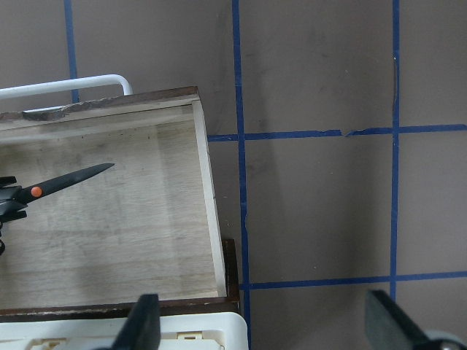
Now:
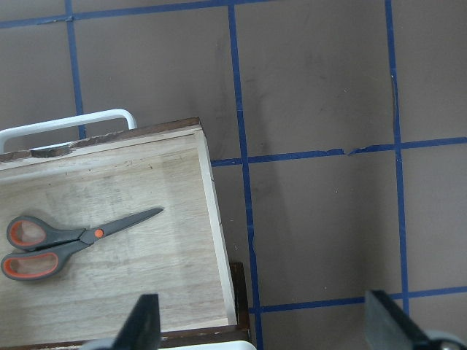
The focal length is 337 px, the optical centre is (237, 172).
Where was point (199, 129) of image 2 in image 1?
[197, 99]
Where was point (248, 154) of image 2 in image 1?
[244, 131]
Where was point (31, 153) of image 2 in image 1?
[22, 115]
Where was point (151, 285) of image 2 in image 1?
[141, 256]
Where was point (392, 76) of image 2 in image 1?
[395, 58]
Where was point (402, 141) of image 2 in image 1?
[400, 125]
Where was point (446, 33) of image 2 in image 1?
[453, 17]
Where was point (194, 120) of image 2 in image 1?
[192, 89]
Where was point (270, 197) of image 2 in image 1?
[265, 175]
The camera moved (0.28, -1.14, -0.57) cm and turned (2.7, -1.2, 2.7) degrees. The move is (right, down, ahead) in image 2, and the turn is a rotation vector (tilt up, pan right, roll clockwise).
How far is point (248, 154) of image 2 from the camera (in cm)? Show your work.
Same point in image 1: (244, 131)
Lens distortion: small
Without the rotation = (244, 131) rotated by (-2.7, 1.2, -2.7) degrees = (249, 147)
Shift in y = 147 - 154 = -7 px, too small to triangulate
Depth by eye ≈ 52.1 cm
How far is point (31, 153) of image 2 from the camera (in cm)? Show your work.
Same point in image 1: (22, 115)
Lens distortion: small
Without the rotation = (22, 115) rotated by (-2.7, 1.2, -2.7) degrees = (31, 142)
Shift in y = 142 - 153 = -11 px
Pixels from centre = 142 - 172 = -30 px
Depth = (focal length × move down - pixels from centre × move ahead) / shift = (337 × (-1.14) - (-30) × (-0.57)) / (-11) = (-384.18 - 17.1) / (-11) = -401.28 / (-11) = 36.5 cm
